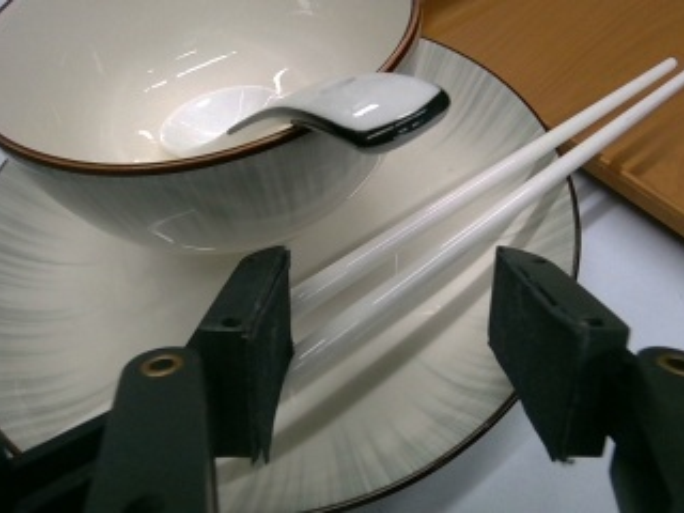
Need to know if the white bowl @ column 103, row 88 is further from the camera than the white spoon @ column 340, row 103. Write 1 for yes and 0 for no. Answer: 1
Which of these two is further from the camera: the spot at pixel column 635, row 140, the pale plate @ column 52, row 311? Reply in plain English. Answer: The spot at pixel column 635, row 140, it's more distant.
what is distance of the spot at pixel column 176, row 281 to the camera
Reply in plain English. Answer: Somewhere near 6.1 inches.
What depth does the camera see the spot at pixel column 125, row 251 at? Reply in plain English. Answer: It's roughly 6.4 inches from the lens.
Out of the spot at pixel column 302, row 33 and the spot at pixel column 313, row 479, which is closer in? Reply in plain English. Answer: The spot at pixel column 313, row 479 is closer to the camera.
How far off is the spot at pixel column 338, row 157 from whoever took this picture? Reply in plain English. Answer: Close to 3.9 inches.
